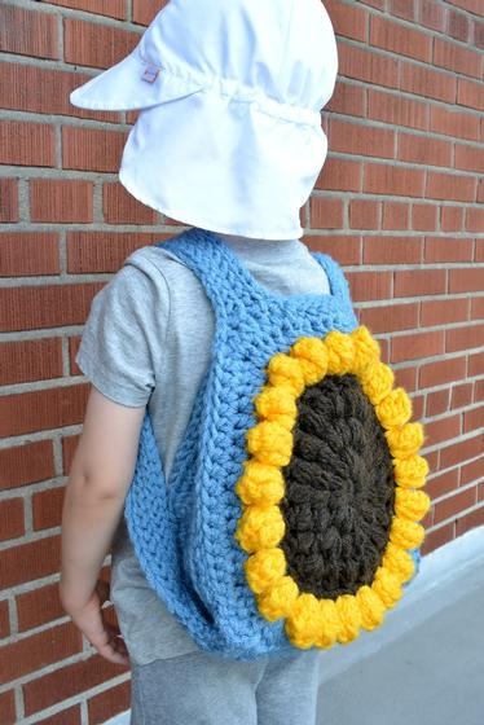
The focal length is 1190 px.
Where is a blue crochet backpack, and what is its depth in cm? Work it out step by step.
Pixel: (280, 473)
Edges: (280, 651), (315, 255)
Size in pixels = sqrt((315 - 280)**2 + (651 - 255)**2) = 398 px
True size ~ 35.1 cm
Depth = focal length * true size / size in pixels = 1190 * 35.1 / 398 = 104.9 cm
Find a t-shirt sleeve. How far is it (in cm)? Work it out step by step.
Pixel: (126, 333)
Edges: (114, 400), (140, 250)
Size in pixels = sqrt((140 - 114)**2 + (400 - 250)**2) = 152 px
True size ~ 13.0 cm
Depth = focal length * true size / size in pixels = 1190 * 13.0 / 152 = 101.8 cm
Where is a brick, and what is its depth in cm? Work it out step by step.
Pixel: (67, 682)
Edges: (25, 699), (123, 667)
Size in pixels = sqrt((123 - 25)**2 + (699 - 667)**2) = 103 px
True size ~ 12.8 cm
Depth = focal length * true size / size in pixels = 1190 * 12.8 / 103 = 147.9 cm
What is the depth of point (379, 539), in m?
1.11
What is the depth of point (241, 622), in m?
1.04
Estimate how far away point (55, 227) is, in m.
1.37
